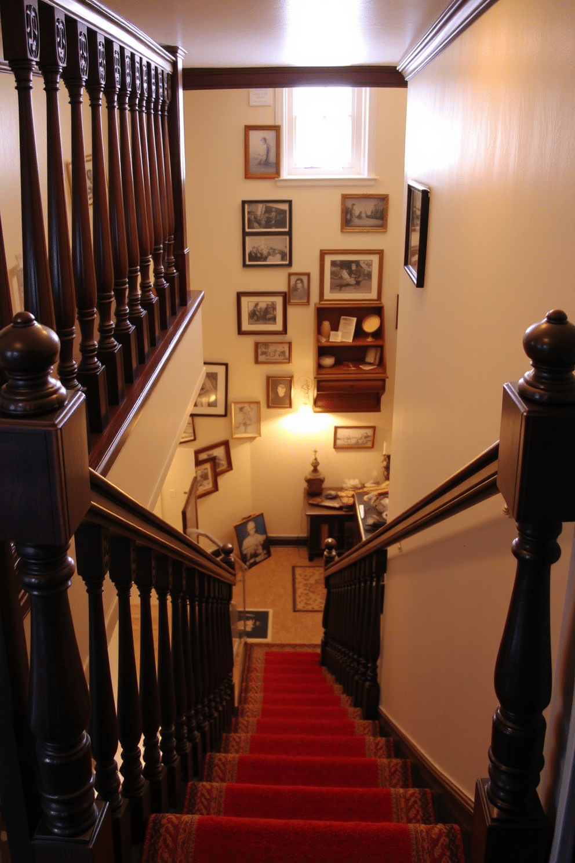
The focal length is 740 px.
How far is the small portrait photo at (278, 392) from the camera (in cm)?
809.4
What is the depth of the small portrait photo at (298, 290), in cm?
773.4
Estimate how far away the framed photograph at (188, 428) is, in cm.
800.0
